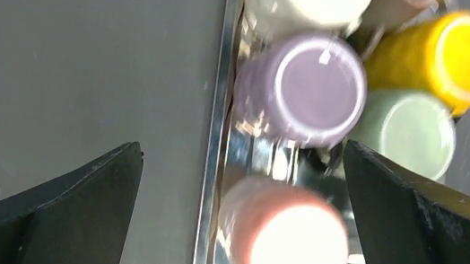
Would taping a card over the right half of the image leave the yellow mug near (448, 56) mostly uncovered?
no
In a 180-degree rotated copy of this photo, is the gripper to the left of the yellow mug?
no
